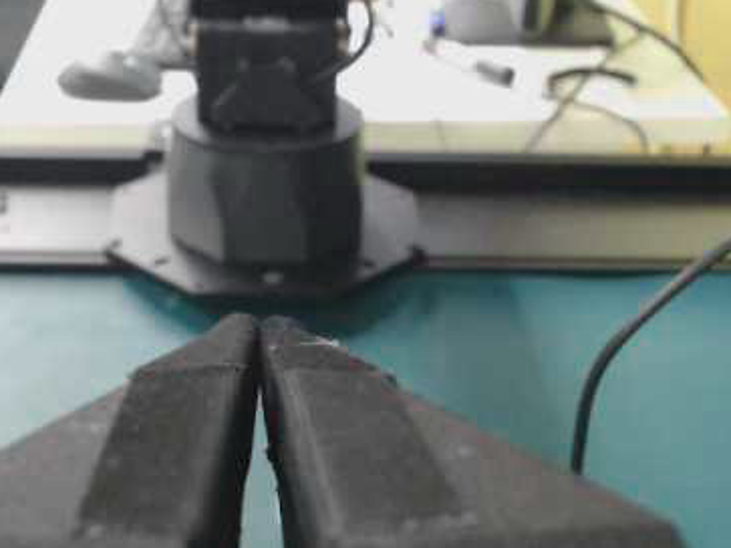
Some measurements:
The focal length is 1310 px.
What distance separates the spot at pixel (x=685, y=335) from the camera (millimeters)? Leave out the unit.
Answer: 730
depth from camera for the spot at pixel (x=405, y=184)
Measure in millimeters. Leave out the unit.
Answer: 876
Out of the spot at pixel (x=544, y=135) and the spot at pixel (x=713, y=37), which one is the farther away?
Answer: spot at pixel (x=713, y=37)
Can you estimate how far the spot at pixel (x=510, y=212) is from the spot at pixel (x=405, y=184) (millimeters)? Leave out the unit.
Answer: 75
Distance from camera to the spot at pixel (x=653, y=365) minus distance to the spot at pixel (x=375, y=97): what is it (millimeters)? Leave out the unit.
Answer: -406
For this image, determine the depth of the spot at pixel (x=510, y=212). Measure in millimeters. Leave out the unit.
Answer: 846
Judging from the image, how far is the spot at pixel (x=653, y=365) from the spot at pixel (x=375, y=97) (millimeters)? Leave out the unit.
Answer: 473
